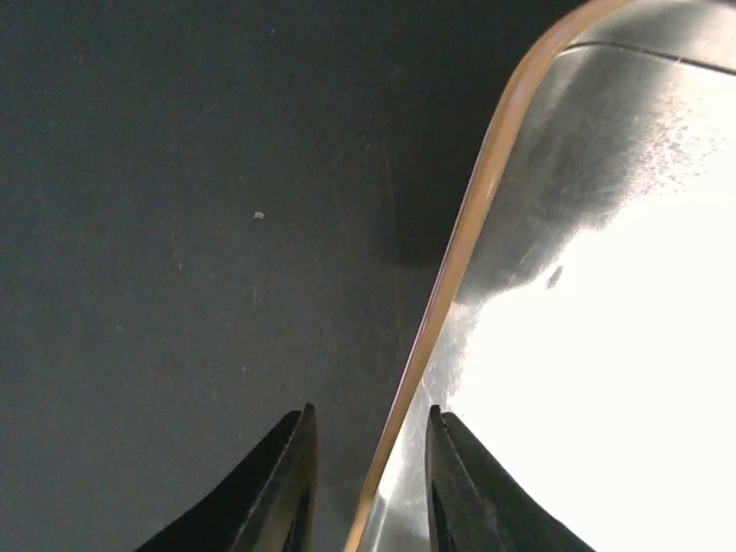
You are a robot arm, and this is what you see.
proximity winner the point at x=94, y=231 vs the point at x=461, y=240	the point at x=461, y=240
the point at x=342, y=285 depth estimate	13.6 cm
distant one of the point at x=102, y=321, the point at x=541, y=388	the point at x=102, y=321
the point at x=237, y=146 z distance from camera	13.1 cm
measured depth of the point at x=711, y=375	11.5 cm
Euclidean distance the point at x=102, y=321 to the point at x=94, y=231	3.5 cm
